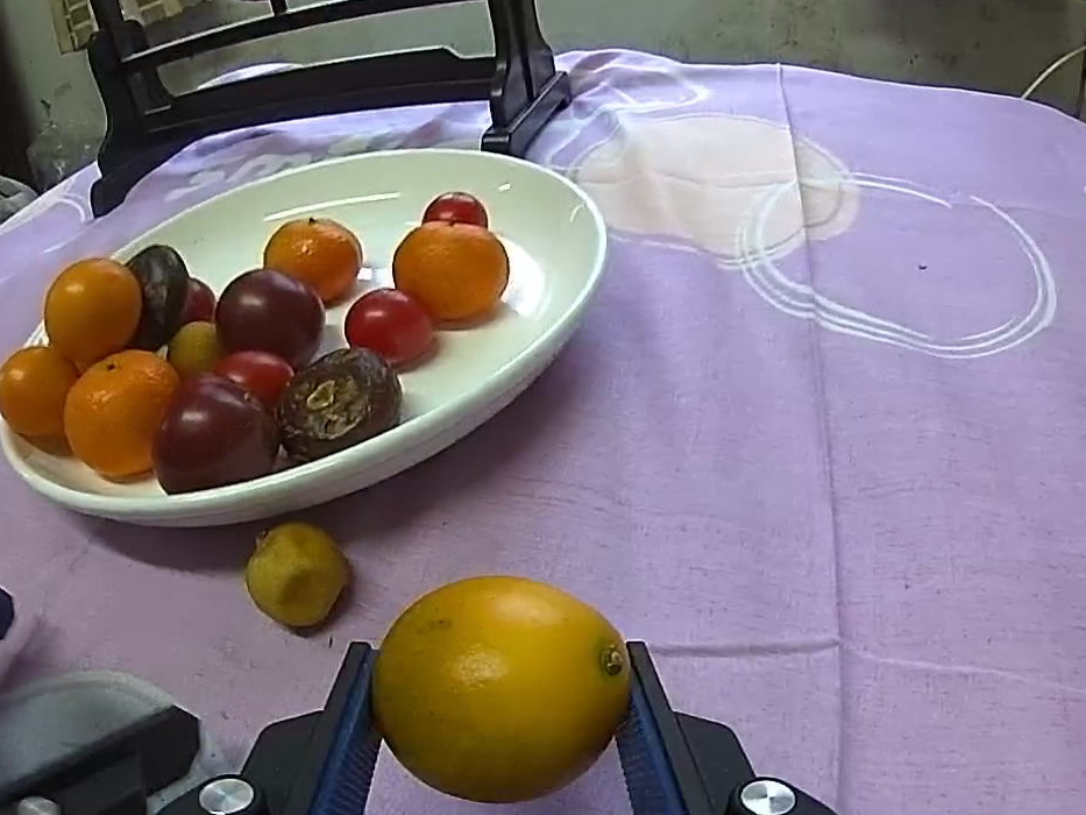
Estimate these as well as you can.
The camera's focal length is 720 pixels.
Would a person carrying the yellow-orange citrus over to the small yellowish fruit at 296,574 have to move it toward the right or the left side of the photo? left
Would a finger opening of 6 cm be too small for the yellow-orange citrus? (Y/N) N.
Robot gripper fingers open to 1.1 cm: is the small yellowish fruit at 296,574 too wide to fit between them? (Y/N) Y.
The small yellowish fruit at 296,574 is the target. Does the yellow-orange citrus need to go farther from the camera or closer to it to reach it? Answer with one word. farther
